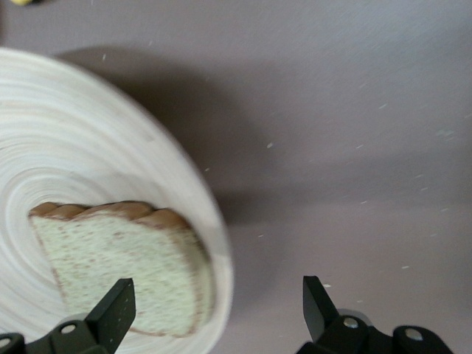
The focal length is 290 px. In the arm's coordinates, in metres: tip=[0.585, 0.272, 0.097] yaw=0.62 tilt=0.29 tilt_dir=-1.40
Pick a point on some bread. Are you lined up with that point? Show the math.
Bread: pixel (96, 246)
Spot straight below the gripper: (239, 203)
Offset right in the picture ≈ -0.108 m
Offset up in the picture ≈ -0.017 m
Picture right, in the arm's axes = (cos(yaw), sin(yaw)) = (cos(0.62), sin(0.62)) = (0.814, 0.581)
Picture up, in the arm's axes = (-sin(yaw), cos(yaw)) = (-0.581, 0.814)
Move = offset right × picture right + offset up × picture up = -0.108 × (0.814, 0.581) + (-0.017) × (-0.581, 0.814) = (-0.078, -0.077) m
Target = tip + move = (0.585, 0.272) + (-0.078, -0.077) = (0.507, 0.195) m
Length of the move = √((-0.078)² + (-0.077)²) = 0.110 m
Lined up (within 0.02 m)? 0.110 ≥ 0.02, so no
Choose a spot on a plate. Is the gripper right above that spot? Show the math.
Plate: pixel (79, 144)
Spot straight below the gripper: (239, 203)
Offset right in the picture ≈ -0.122 m
Offset up in the picture ≈ 0.059 m
Picture right, in the arm's axes = (cos(yaw), sin(yaw)) = (cos(0.62), sin(0.62)) = (0.814, 0.581)
Picture up, in the arm's axes = (-sin(yaw), cos(yaw)) = (-0.581, 0.814)
Move = offset right × picture right + offset up × picture up = -0.122 × (0.814, 0.581) + 0.059 × (-0.581, 0.814) = (-0.134, -0.023) m
Target = tip + move = (0.585, 0.272) + (-0.134, -0.023) = (0.451, 0.249) m
Length of the move = √((-0.134)² + (-0.023)²) = 0.136 m
Lined up (within 0.02 m)? 0.136 ≥ 0.02, so no
